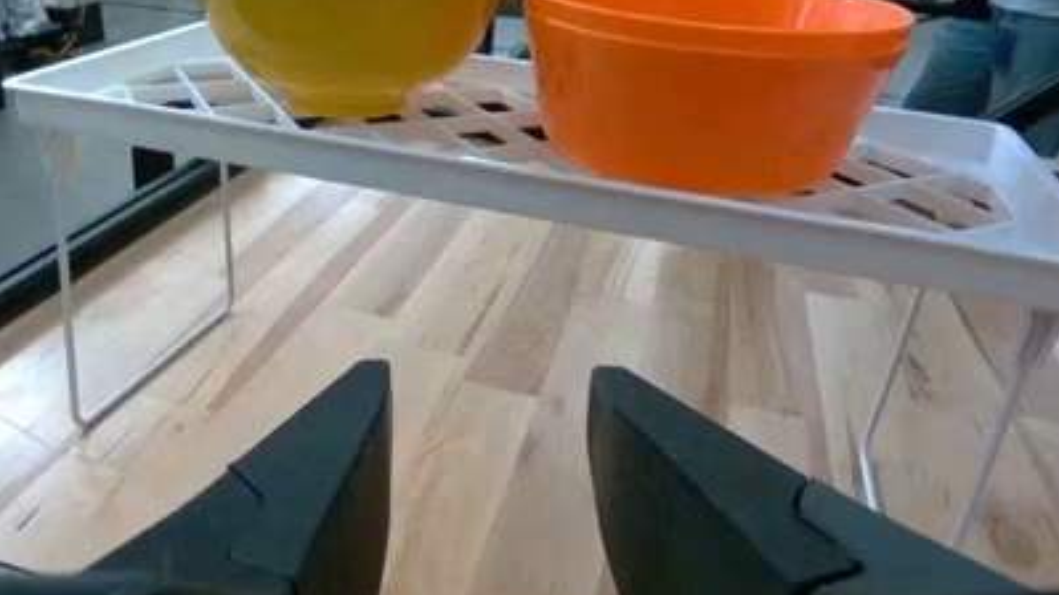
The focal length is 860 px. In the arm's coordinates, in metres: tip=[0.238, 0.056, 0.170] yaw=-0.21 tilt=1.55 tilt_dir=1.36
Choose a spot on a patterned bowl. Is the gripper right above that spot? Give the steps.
Patterned bowl: pixel (343, 1)
Where the gripper would land: below the picture
Gap right in the picture ≈ -0.040 m
Gap up in the picture ≈ 0.191 m
Picture right, in the arm's axes = (cos(yaw), sin(yaw)) = (cos(-0.21), sin(-0.21)) = (0.978, -0.208)
Picture up, in the arm's axes = (-sin(yaw), cos(yaw)) = (0.208, 0.978)
Move = gap right × picture right + gap up × picture up = -0.040 × (0.978, -0.208) + 0.191 × (0.208, 0.978) = (0.001, 0.195) m
Goal = tip + move = (0.238, 0.056) + (0.001, 0.195) = (0.239, 0.251) m
Distance to move = √(0.001² + 0.195²) = 0.195 m
Lined up (within 0.02 m)? 0.195 ≥ 0.02, so no
